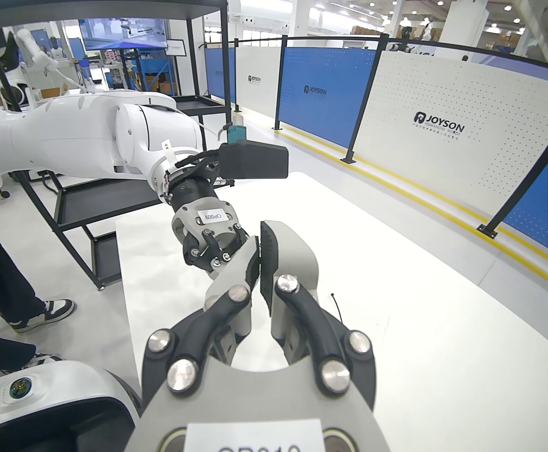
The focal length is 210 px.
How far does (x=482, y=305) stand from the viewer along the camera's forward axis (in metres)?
0.364

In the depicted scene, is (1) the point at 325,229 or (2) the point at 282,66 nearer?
(1) the point at 325,229

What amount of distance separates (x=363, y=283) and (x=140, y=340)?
1.223ft

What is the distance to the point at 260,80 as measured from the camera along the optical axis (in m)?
2.222

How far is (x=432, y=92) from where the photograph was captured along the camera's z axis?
1.338 m

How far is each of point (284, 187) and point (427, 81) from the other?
5.022 feet

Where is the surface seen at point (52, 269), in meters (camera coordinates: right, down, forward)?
(-0.977, 0.208, 0.906)

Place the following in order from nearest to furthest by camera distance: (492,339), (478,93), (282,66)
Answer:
1. (492,339)
2. (478,93)
3. (282,66)

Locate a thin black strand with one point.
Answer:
(338, 309)

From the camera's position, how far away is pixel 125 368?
26.29 inches

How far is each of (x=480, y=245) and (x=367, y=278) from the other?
5.370ft

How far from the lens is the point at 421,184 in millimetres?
1621

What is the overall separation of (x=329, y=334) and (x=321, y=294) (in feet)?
1.063

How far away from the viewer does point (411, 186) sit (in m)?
1.684

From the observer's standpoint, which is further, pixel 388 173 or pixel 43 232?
pixel 388 173

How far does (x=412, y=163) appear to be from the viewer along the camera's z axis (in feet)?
5.285

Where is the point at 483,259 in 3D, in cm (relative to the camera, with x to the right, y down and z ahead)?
(143.5, 23.8, 130.0)

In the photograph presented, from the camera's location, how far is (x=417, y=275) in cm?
41.1
